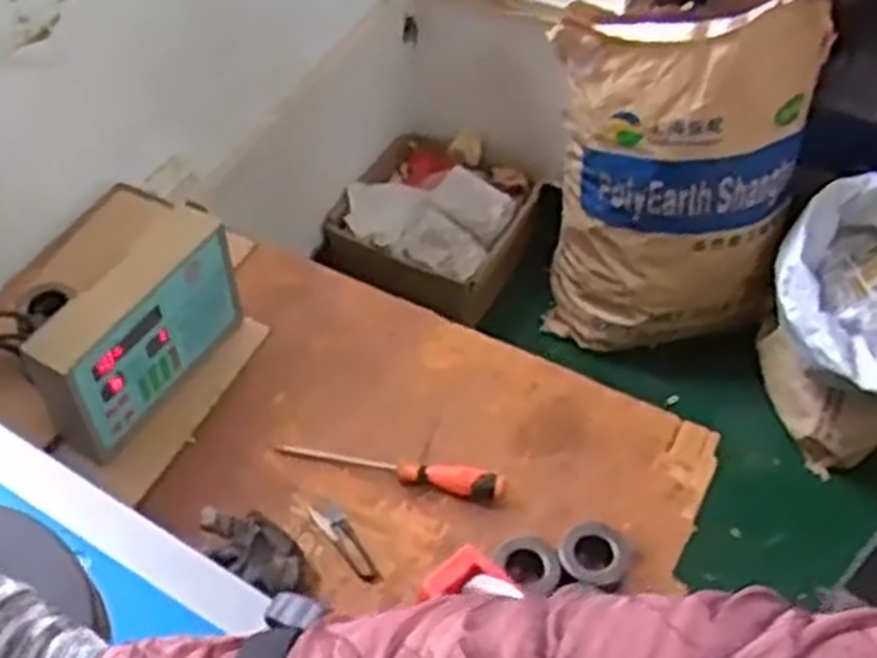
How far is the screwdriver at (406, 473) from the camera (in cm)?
98.6
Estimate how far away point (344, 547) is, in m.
0.947
